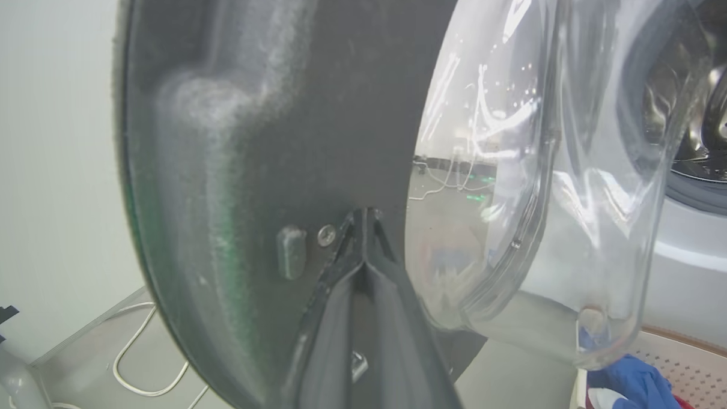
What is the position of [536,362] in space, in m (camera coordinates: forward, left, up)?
(0.546, -0.327, -0.301)

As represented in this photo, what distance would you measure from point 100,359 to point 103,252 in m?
0.257

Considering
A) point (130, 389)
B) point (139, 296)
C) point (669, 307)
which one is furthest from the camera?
point (139, 296)

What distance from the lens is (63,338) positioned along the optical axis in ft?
2.285

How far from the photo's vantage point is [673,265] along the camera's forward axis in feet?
1.383

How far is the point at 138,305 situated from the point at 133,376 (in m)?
0.253

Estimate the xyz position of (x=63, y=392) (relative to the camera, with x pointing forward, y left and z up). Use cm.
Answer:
(61.6, 66.3, -41.7)

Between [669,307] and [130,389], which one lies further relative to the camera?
[130,389]

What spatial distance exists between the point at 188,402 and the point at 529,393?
65.2cm

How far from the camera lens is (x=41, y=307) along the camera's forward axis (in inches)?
24.60

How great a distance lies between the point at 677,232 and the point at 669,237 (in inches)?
0.49

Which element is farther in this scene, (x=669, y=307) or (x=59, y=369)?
(x=59, y=369)

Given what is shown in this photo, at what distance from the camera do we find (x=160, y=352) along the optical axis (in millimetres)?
696

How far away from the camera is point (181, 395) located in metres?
0.598

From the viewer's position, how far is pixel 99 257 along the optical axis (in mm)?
726

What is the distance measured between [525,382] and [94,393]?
885 millimetres

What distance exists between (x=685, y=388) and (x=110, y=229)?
1.202m

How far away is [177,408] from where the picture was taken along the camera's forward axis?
0.574 m

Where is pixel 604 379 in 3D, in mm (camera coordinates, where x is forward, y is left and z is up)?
(390, -336, -244)

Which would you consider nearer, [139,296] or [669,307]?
[669,307]

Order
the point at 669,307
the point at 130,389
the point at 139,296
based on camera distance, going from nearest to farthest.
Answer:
the point at 669,307
the point at 130,389
the point at 139,296

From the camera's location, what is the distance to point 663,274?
1.426 ft

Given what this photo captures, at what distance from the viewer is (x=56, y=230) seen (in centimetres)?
61.3
